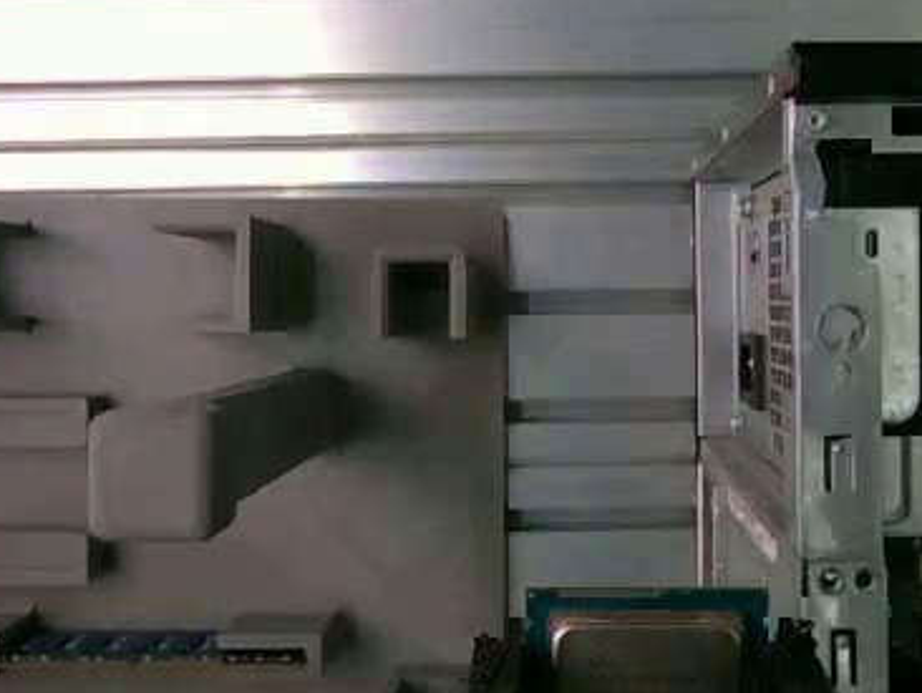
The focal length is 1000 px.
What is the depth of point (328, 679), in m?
0.36
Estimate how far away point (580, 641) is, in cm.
14.8
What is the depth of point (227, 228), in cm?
32.2
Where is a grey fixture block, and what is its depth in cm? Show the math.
Location: (172, 464)
Endpoints: (204, 394), (231, 522)
Apparent size = √((231 - 204)² + (522 - 394)²) = 131 px
True size ≈ 3.1 cm
Distance = focal length · true size / apparent size = 1000 · 3.1 / 131 = 23.7 cm
